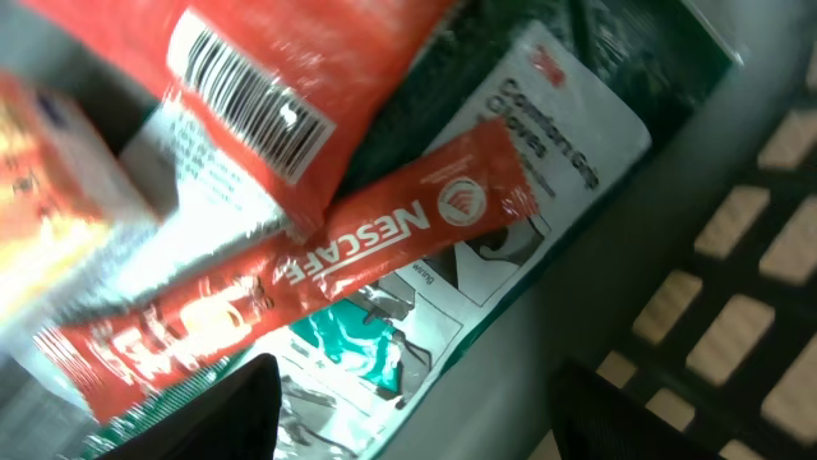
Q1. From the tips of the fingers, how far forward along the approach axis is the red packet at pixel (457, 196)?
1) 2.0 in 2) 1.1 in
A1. 1

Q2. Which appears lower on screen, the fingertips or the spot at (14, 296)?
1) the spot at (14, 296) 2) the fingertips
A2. 2

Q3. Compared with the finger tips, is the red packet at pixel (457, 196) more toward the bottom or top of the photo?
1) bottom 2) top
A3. 2

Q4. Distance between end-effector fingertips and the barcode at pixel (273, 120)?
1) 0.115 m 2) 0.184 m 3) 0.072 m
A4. 3

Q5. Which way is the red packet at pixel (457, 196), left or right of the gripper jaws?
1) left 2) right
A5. 2

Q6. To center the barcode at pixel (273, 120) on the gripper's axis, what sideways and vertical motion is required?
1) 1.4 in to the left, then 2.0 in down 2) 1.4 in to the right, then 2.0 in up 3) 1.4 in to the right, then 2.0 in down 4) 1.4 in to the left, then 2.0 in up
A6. 4

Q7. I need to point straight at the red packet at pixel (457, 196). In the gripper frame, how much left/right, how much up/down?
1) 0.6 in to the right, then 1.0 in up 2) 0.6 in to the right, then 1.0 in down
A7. 1

